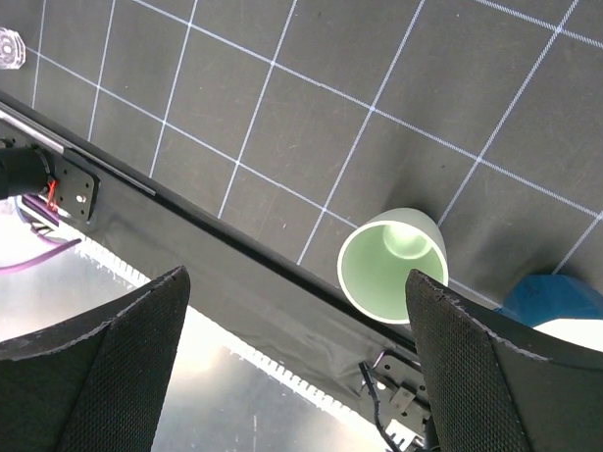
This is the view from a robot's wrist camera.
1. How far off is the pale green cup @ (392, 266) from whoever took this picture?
Roughly 35.7 centimetres.
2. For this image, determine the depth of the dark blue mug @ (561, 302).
I'd say 25.2 centimetres.
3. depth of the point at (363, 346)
Its depth is about 41.2 centimetres.
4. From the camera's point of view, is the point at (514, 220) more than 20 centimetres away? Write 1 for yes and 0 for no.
1
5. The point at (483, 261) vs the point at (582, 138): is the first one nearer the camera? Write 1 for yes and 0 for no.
0
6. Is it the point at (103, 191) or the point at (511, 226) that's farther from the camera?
The point at (103, 191) is further away.
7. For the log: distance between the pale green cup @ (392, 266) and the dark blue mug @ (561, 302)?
Just about 13.8 centimetres.
